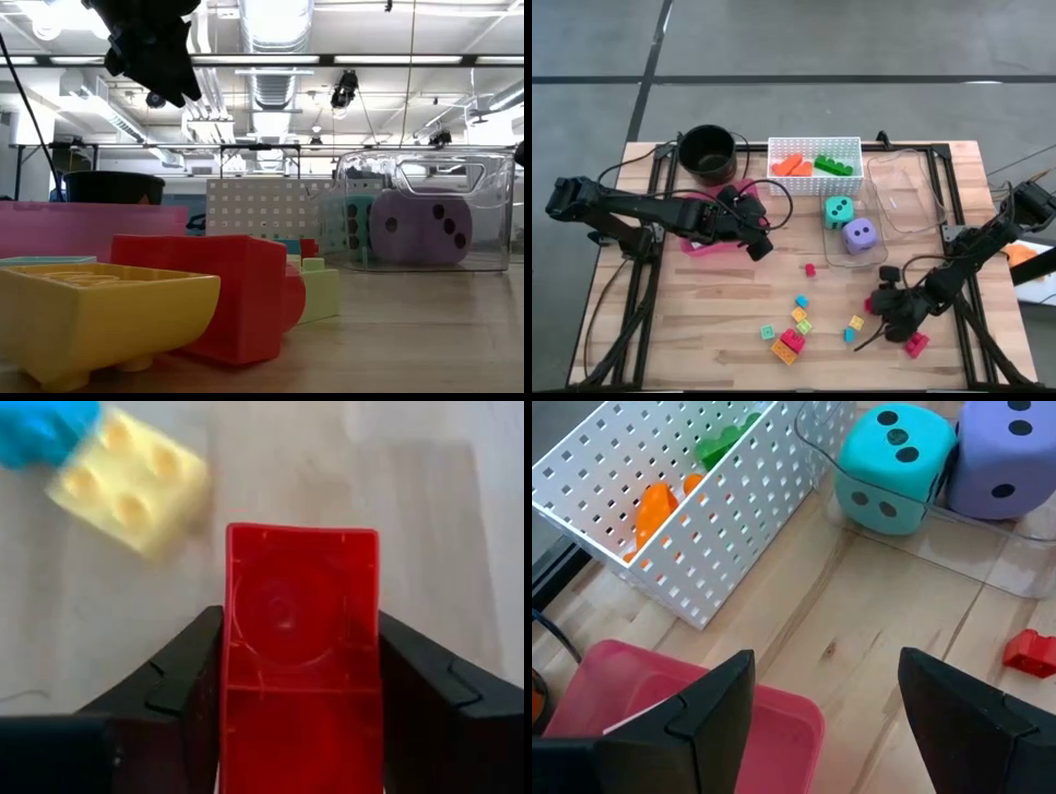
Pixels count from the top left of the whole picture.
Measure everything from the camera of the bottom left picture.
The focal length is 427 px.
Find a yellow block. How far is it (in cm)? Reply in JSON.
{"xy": [129, 480], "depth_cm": 11.5}
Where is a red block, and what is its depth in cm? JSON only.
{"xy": [300, 649], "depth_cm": 8.2}
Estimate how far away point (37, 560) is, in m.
0.13
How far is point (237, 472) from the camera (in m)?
0.14
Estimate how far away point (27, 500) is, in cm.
13.4
